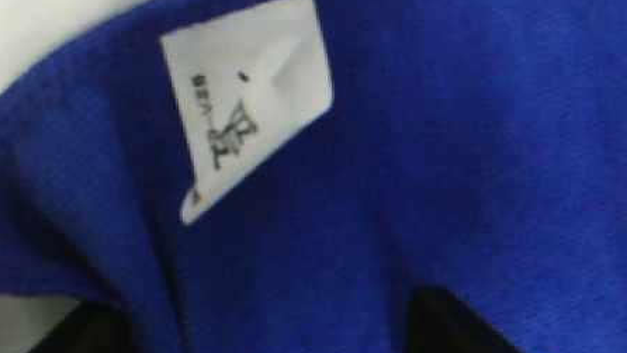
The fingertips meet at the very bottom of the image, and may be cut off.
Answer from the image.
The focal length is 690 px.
Q: By how much should the gripper move forward to bring its tips level with the blue towel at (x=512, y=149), in inches?
A: About 0.6 inches.
Q: In the wrist camera's image, what's the vertical gap between the blue towel and the gripper's pointing direction, in inches?
A: Up 1.2 inches.
Q: Looking at the image, is the blue towel situated on the gripper's left or right?
A: Right.
